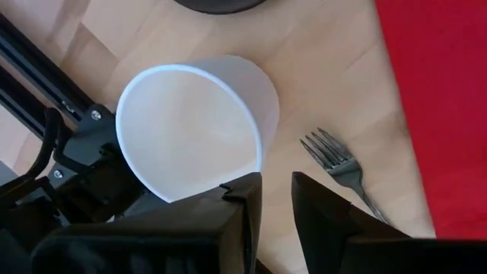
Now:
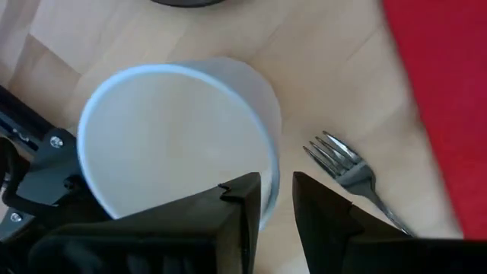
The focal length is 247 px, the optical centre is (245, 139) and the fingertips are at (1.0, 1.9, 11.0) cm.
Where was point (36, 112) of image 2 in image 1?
[80, 89]
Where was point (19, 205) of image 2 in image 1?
[65, 163]
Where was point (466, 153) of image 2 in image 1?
[445, 160]
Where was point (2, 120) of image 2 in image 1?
[54, 93]
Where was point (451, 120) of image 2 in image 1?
[434, 130]
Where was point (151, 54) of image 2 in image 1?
[178, 50]
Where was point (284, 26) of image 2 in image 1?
[295, 33]
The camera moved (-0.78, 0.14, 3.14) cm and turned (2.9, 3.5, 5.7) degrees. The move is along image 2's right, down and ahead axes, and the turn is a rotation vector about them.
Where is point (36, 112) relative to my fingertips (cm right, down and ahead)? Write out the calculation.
Same point in image 1: (80, 89)
Lens distortion: small
Corrected for the turn = (80, 89) rotated by (-2.9, -3.5, -5.7) degrees = (55, 118)
Shift in x = 55 − 36 = 19 px
Pixels from centre = 55 − 245 = -190 px
Depth = (focal length × move right − pixels from centre × move ahead) ÷ shift = (247 × (-0.78) − (-190) × 3.14) ÷ 19 = (-192.66 − (-596.6)) ÷ 19 = 403.94 ÷ 19 = 21.3 cm
Right of the camera ≈ -18.3 cm
Down from the camera ≈ -2.4 cm
From the fingertips = (right, down, depth) − fingertips = (-18.3, -2.4, 21.3) − (1.0, 1.9, 11.0) = (-19.3, -4.3, 10.3) cm
Between the fingers? no
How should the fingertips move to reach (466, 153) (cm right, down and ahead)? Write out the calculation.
Same point in image 1: (445, 160)
Lens distortion: small
Corrected for the turn = (445, 160) rotated by (-2.9, -3.5, -5.7) degrees = (423, 153)
Shift in x = 423 − 466 = -43 px
Pixels from centre = 423 − 245 = 178 px
Depth = (focal length × move right − pixels from centre × move ahead) ÷ shift = (247 × (-0.78) − 178 × 3.14) ÷ (-43) = (-192.66 − 558.92) ÷ (-43) = -751.58 ÷ (-43) = 17.5 cm
Right of the camera = (x − centre x) × depth ÷ focal length = (466 − 245) × 17.5 ÷ 247 = 15.7 cm
Down from the camera = (y − centre y) × depth ÷ focal length = (153 − 139) × 17.5 ÷ 247 = 1.0 cm
From the fingertips = (right, down, depth) − fingertips = (15.7, 1.0, 17.5) − (1.0, 1.9, 11.0) = (14.7, -0.9, 6.5) cm
Between the fingers? no
